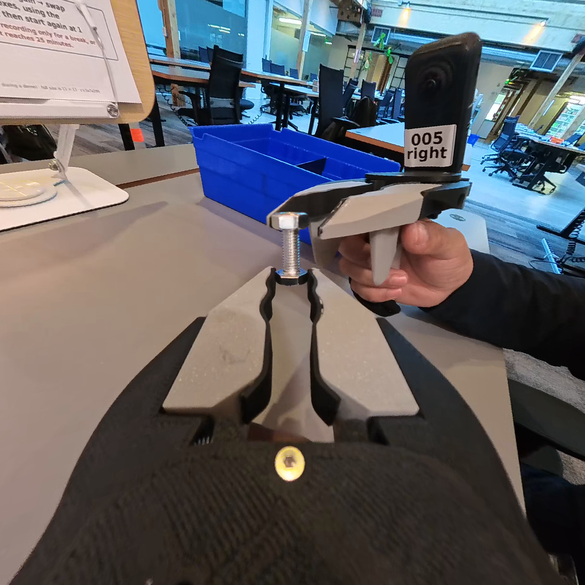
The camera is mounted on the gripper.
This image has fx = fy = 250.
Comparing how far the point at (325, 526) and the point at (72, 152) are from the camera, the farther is the point at (72, 152).
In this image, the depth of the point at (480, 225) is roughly 56.0 centimeters.
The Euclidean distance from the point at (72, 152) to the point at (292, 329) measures 337.9 centimeters.
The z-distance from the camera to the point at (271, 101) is 450.0 centimeters.
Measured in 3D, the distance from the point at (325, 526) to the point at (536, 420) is 53.1 centimeters.
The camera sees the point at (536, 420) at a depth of 38.2 centimeters.
